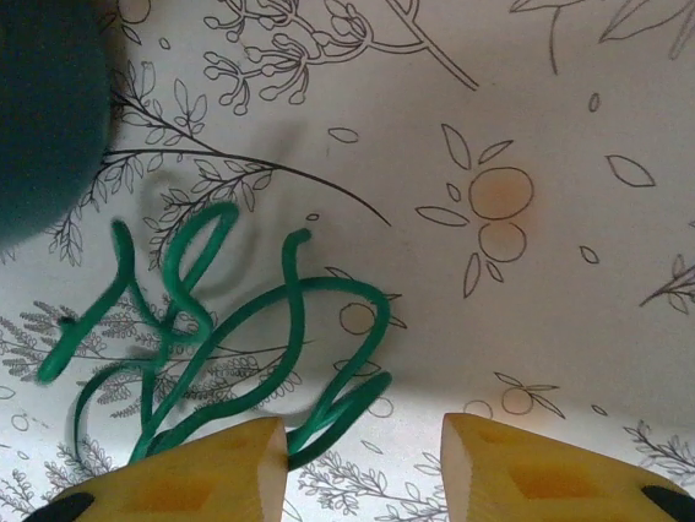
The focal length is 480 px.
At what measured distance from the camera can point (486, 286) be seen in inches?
4.02

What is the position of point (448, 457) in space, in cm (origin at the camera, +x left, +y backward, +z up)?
(-1.9, -8.8, -3.6)

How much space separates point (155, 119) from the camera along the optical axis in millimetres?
115

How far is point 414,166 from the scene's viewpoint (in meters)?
0.101

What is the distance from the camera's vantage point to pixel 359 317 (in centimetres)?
11.2

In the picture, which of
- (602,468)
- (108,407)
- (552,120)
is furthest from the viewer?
(108,407)

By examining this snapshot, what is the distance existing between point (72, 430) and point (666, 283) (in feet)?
0.532

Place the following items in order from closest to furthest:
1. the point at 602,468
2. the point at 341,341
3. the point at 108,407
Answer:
the point at 602,468, the point at 341,341, the point at 108,407

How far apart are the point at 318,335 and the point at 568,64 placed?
78mm

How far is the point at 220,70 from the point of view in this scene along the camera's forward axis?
0.355 ft

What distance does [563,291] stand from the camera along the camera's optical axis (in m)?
0.098

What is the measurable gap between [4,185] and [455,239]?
3.44 inches

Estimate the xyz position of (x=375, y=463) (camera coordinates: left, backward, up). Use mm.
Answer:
(-7, -119, -50)

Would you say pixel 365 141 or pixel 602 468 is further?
pixel 365 141

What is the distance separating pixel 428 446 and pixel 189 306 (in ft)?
0.223

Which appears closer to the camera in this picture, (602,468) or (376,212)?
(602,468)

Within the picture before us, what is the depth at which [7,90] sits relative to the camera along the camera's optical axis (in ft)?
0.273

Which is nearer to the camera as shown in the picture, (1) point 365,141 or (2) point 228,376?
(1) point 365,141

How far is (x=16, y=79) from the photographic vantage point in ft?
0.278

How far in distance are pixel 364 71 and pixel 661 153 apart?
0.197 feet

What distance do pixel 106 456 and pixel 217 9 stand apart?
0.128 meters

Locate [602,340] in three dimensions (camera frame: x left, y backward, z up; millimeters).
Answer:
(-53, -98, -16)

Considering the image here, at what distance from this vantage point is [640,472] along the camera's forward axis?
0.066 metres
